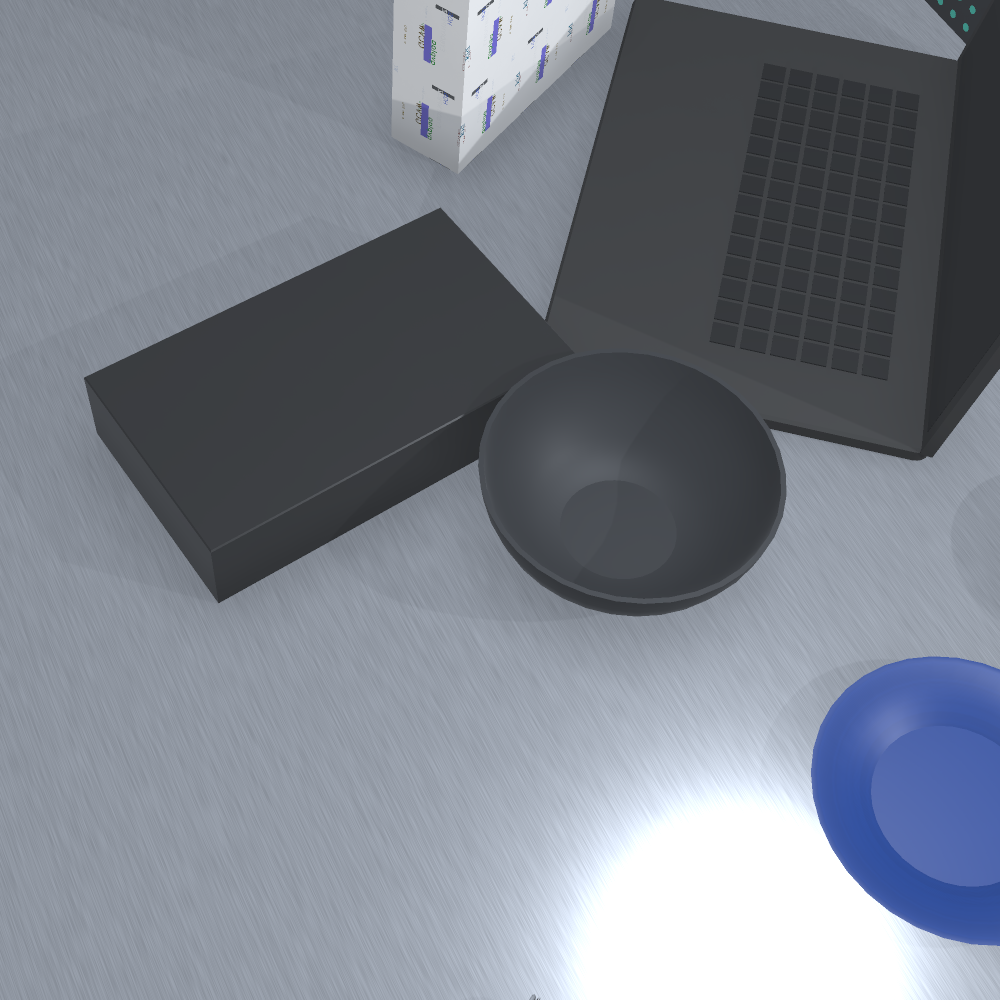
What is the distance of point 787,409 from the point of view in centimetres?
96.0

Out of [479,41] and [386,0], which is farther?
[386,0]

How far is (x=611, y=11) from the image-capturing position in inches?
44.97

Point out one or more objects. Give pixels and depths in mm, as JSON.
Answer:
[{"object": "box", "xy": [320, 399], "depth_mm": 887}]

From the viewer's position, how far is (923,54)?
3.768ft

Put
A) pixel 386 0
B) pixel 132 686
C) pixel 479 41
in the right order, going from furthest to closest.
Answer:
pixel 386 0, pixel 479 41, pixel 132 686

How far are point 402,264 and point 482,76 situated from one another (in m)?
0.155

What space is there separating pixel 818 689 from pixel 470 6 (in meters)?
0.449

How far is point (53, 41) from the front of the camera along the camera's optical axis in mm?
1110

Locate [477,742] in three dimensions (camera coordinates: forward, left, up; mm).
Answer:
(838, 12, -127)

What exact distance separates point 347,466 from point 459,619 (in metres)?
0.104

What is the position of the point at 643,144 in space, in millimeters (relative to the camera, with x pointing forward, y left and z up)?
(1077, -97, 240)

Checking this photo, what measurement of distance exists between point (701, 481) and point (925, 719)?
18.3cm

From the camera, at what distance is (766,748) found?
0.847m

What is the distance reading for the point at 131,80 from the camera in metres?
1.094

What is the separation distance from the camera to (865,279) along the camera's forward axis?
102.2 centimetres

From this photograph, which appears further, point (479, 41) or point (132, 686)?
point (479, 41)

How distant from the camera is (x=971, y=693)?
2.823ft
